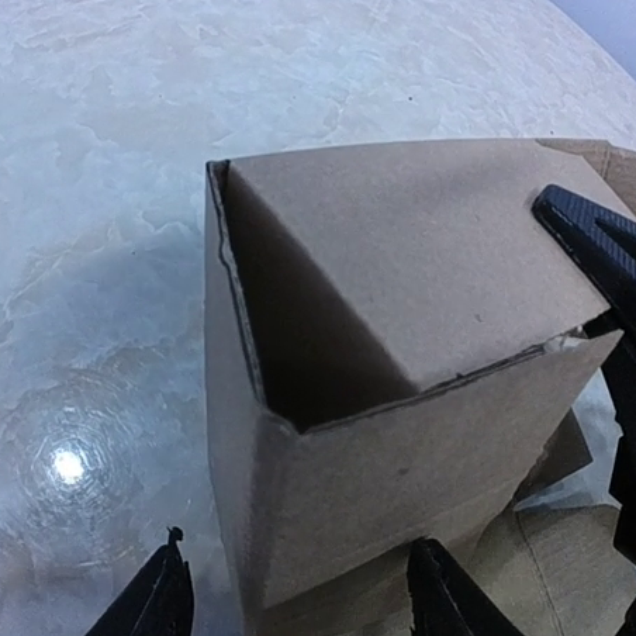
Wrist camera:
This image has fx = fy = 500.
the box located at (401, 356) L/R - Right
